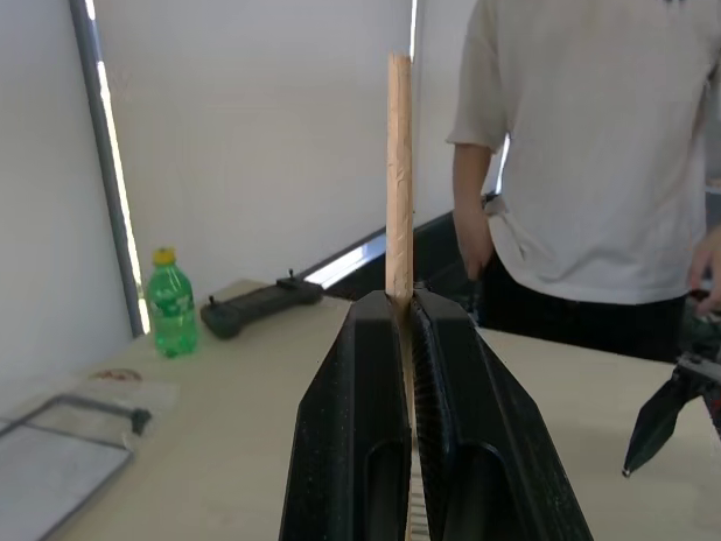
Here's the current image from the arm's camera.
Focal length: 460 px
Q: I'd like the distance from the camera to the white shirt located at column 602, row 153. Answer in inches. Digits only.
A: 28.8
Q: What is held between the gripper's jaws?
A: A wooden stick
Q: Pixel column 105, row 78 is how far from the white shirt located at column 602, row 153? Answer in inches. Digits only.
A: 34.6
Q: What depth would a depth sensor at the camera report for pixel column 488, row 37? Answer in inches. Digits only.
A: 30.8
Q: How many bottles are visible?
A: One
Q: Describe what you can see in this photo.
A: A black gripper is in front of a pale tabletop, holding a wooden stick upright. On the table to the left are a green bottle with a yellow cap, a dark elongated object and a flat grey item with a dark frame. A person in a white shirt and dark trousers stands behind the table on the right, with pale panels or blinds in the background.
